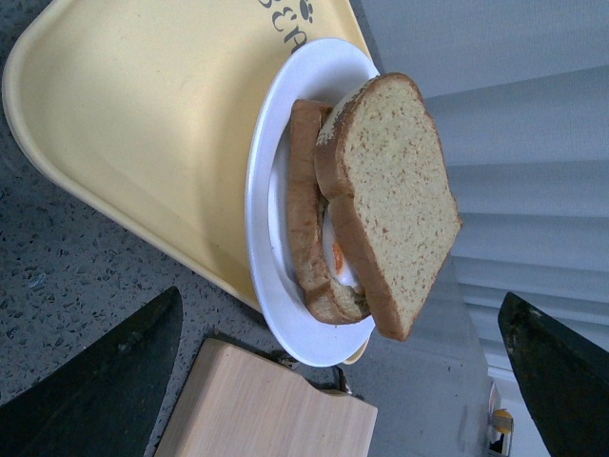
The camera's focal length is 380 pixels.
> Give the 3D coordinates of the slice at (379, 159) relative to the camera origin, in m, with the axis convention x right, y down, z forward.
(0.039, -0.039, 0.197)
